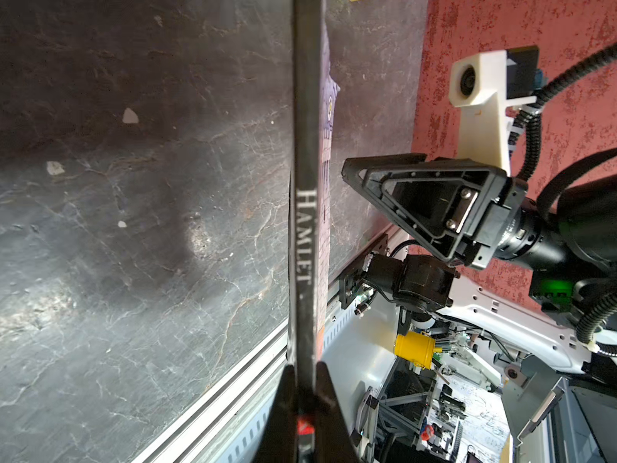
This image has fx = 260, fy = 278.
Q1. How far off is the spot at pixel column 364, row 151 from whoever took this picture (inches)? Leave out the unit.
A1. 17.0

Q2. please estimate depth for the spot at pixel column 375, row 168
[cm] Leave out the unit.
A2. 18.1

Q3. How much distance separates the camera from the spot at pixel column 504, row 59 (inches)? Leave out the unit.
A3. 7.2

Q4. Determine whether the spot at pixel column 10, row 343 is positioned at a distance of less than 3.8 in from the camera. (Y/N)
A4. N

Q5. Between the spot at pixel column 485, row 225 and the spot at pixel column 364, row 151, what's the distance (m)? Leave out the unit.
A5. 0.278

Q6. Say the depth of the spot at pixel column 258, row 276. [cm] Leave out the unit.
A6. 28.3

